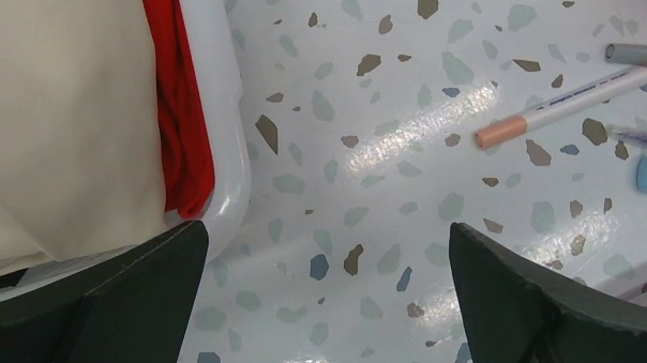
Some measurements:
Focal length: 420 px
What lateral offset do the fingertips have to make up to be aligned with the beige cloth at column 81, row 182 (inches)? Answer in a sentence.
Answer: The side offset from the fingertips to the beige cloth at column 81, row 182 works out to 3.5in left.
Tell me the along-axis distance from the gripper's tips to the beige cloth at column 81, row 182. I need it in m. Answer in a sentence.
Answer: The axial distance from the jaws to the beige cloth at column 81, row 182 is 0.015m.
